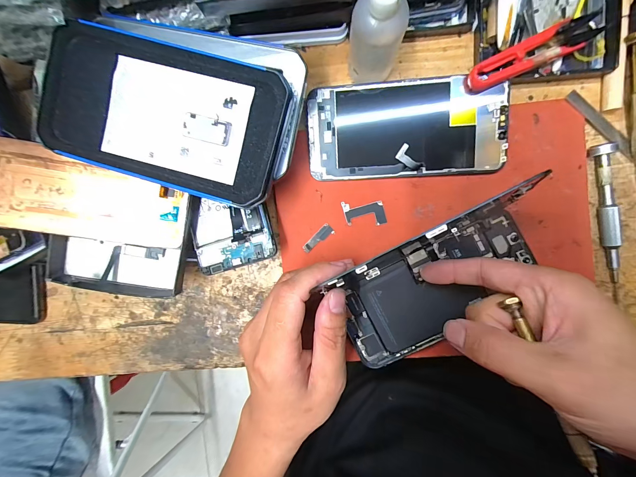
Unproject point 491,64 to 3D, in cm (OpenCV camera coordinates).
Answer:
(12.9, -13.0, 21.4)

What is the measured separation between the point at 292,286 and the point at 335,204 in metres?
0.096

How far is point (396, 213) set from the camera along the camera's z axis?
245 mm

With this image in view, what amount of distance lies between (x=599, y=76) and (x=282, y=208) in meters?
0.274

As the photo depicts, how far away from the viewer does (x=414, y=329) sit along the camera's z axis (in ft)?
0.788

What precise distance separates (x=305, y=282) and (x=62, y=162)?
8.00 inches

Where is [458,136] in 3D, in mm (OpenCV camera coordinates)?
(113, -82, 231)

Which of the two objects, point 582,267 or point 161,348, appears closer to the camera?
point 582,267

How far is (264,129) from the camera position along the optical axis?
7.71 inches

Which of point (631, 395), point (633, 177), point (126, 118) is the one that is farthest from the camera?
point (633, 177)

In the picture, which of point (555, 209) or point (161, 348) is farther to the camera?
point (161, 348)

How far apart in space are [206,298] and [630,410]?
282 millimetres

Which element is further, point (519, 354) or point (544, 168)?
point (544, 168)

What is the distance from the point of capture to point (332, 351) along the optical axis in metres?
0.195

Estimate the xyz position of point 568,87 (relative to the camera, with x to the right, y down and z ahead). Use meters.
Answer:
(0.203, -0.122, 0.232)

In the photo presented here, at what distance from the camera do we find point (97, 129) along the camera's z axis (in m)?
0.202

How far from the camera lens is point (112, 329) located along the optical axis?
0.274 meters

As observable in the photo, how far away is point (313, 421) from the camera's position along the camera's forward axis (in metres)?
0.203

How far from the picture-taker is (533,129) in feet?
0.766

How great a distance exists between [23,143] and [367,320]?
29.9 centimetres

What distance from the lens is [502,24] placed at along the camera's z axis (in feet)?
0.677

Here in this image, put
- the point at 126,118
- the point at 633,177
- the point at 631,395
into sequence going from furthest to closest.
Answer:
the point at 633,177 → the point at 126,118 → the point at 631,395

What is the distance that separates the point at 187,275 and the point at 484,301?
24.5cm
